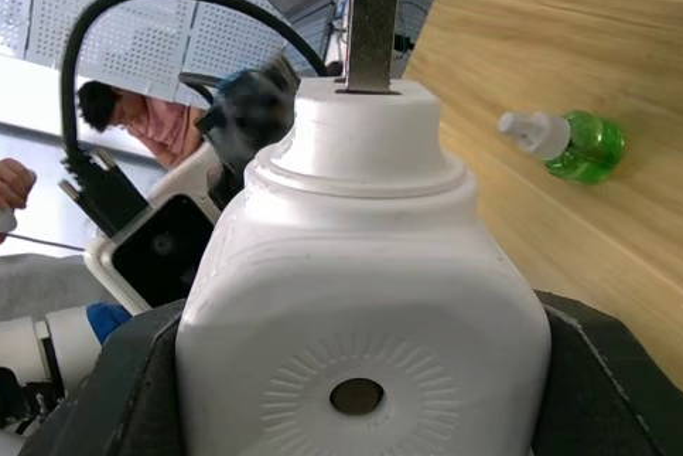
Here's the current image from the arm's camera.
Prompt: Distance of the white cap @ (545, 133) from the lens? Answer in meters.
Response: roughly 0.338 meters

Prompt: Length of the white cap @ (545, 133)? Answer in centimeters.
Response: roughly 4.4 centimeters

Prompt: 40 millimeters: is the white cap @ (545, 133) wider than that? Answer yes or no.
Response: no

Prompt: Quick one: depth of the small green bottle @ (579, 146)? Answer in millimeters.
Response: roughly 345 millimeters

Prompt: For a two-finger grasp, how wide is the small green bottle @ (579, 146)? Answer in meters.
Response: roughly 0.038 meters

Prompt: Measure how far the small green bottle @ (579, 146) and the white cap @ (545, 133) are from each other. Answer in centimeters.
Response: roughly 2.7 centimeters

